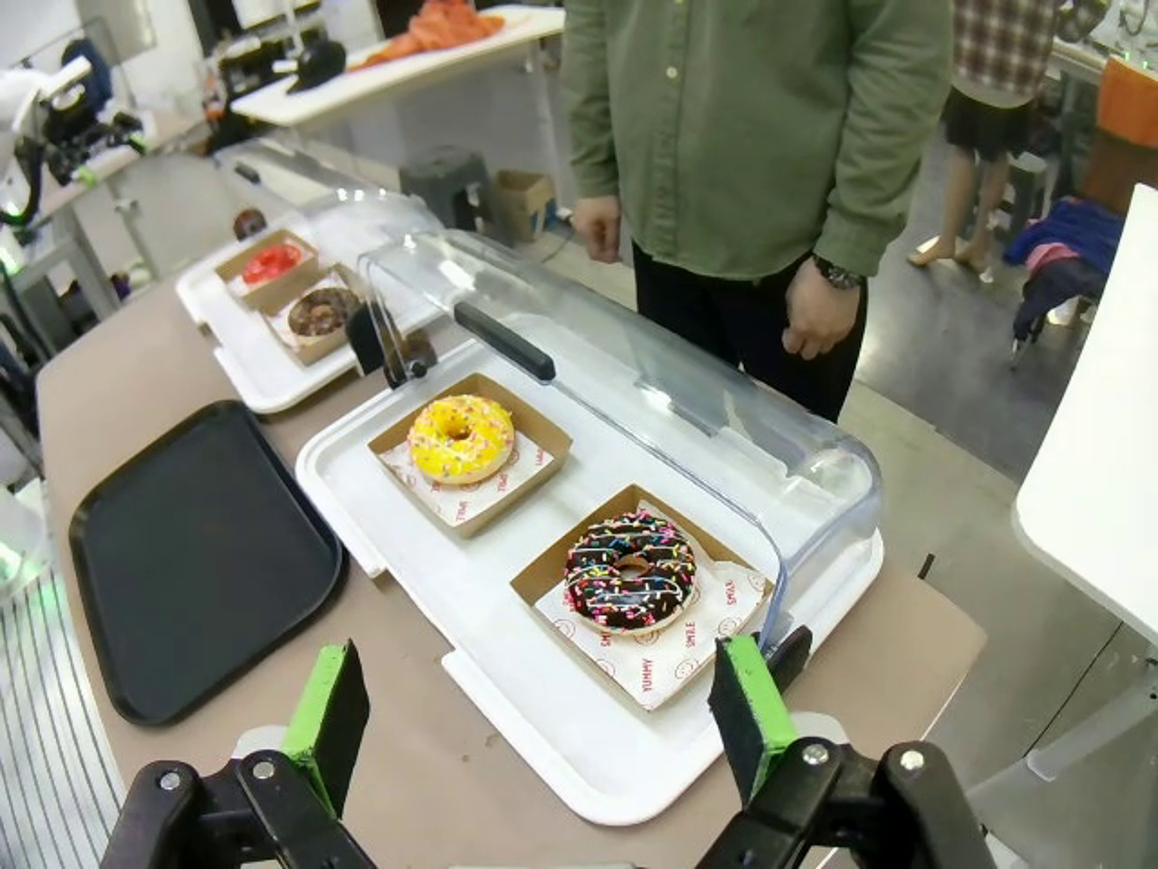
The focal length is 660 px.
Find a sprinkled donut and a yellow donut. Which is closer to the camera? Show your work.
Sprinkled donut: at (641, 542), depth ≈ 46.4 cm
Yellow donut: at (460, 439), depth ≈ 58.1 cm
Comparison: 46.4 < 58.1
Answer: sprinkled donut
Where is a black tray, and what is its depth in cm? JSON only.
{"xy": [203, 553], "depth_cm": 55.3}
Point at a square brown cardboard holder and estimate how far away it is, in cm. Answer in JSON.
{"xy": [532, 424], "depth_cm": 58.6}
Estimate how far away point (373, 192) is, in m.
0.646
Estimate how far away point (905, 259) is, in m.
2.276
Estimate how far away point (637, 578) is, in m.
0.447
